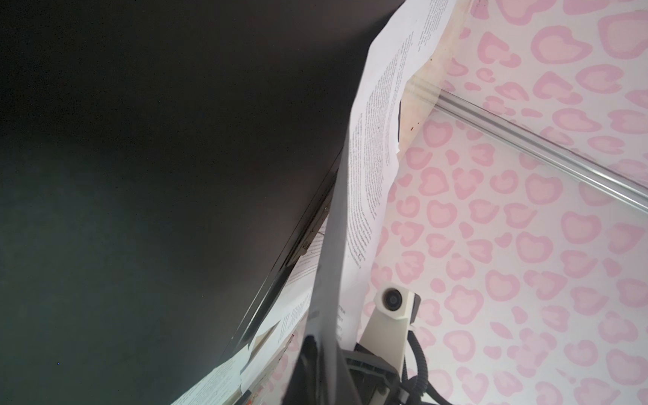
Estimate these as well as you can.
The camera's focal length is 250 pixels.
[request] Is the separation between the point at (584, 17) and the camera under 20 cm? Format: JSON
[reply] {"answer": false}
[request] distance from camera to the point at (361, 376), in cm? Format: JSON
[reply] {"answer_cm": 21.1}
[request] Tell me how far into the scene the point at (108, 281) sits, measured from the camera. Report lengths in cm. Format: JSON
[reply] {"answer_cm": 8.1}
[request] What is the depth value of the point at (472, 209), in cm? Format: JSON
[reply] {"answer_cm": 63.6}
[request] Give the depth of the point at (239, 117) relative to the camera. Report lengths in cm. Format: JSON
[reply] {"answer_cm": 9.1}
